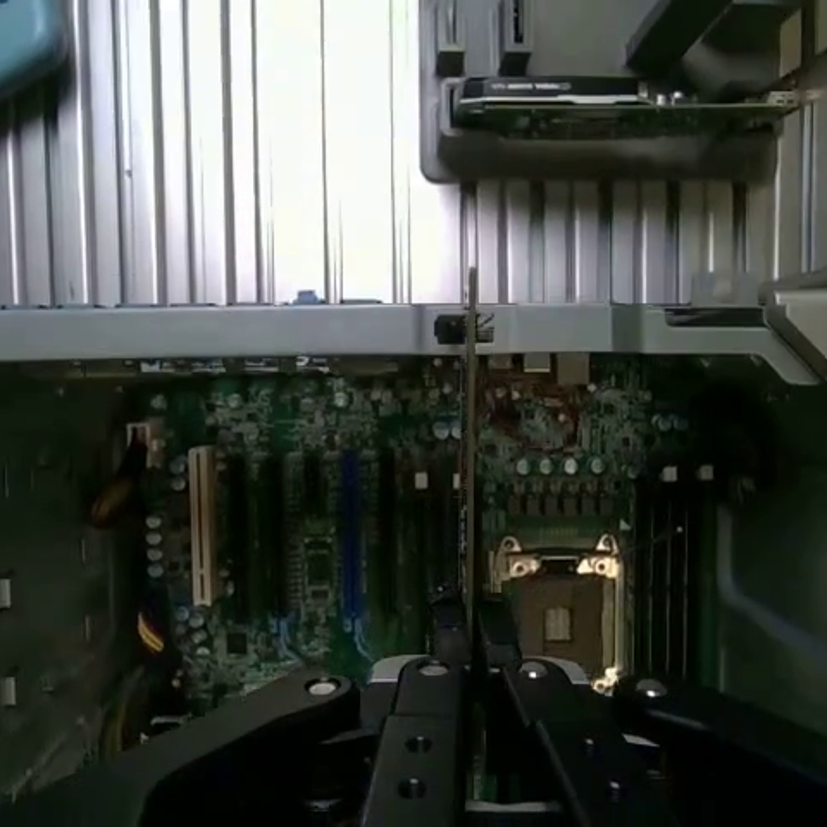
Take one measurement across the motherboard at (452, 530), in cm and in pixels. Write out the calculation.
Actual span: about 27.5 cm
Endpoints: (141, 538), (633, 526)
Span in the image = sqrt((633 - 141)^2 + (538 - 526)^2) = 492 px
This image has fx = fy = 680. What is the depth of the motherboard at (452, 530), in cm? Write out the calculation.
Depth = focal length * actual span / span in the image = 680 * 27.5 / 492 = 38.0 cm
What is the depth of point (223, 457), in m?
0.370
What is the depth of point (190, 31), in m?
0.382
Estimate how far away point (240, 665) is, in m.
0.384
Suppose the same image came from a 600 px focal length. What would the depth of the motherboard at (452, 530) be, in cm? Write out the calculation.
Depth = focal length * actual span / span in the image = 600 * 27.5 / 492 = 33.5 cm
